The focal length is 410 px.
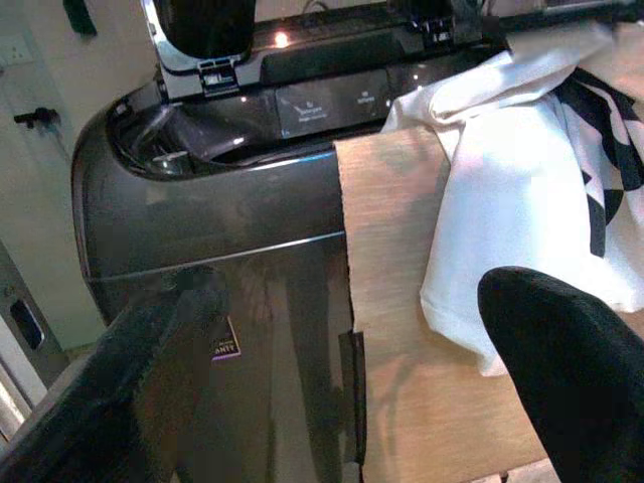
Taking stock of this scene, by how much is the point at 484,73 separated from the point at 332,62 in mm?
414

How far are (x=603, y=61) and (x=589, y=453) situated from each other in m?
0.236

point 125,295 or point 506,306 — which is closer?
point 506,306

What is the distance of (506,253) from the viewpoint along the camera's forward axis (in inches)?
9.21

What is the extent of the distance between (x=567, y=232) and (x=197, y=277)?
228 mm

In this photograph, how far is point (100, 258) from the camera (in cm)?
25.9

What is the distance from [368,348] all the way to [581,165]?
0.177 m

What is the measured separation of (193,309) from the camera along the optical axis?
7.9cm

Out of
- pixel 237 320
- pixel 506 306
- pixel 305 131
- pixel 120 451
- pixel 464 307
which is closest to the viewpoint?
pixel 120 451

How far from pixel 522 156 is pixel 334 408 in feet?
0.738

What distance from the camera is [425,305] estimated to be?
241mm

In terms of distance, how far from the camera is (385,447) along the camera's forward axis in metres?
0.323

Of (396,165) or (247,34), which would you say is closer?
(396,165)

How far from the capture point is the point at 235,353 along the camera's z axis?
0.287 metres

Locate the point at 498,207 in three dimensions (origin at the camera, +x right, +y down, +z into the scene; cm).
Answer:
(9.9, -2.1, 23.3)

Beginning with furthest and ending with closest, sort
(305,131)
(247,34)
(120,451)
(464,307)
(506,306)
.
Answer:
(305,131)
(247,34)
(464,307)
(506,306)
(120,451)

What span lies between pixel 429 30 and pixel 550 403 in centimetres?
64.0

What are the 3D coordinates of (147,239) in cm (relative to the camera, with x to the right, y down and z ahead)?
(-11.1, -0.2, 25.5)

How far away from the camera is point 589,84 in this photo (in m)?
0.236

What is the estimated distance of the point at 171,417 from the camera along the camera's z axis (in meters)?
0.070

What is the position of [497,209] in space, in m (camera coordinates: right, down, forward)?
(0.098, -0.019, 0.233)

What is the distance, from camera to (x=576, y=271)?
0.807 feet

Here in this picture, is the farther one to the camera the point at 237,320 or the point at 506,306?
the point at 237,320
